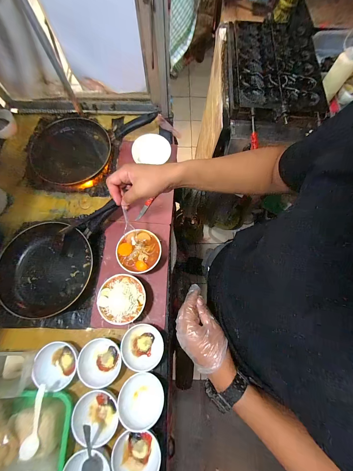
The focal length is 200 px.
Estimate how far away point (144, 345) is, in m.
0.43
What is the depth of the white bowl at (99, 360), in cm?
44.9
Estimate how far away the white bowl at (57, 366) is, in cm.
44.4
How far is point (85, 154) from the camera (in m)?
0.57
